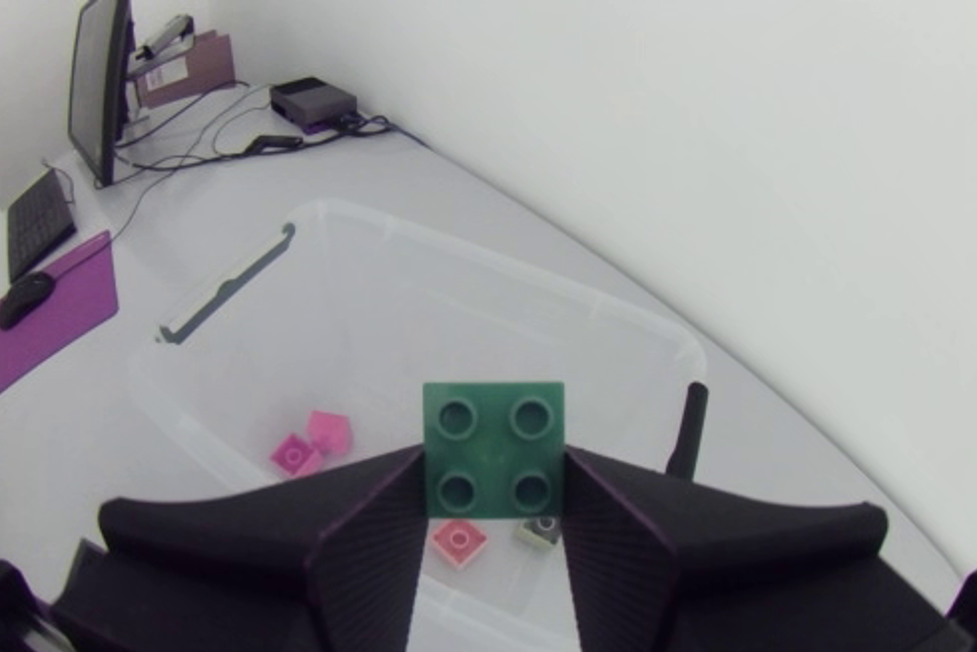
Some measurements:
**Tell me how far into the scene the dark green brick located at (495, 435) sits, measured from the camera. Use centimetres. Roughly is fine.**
10 centimetres.

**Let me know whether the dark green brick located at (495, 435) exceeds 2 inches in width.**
No.

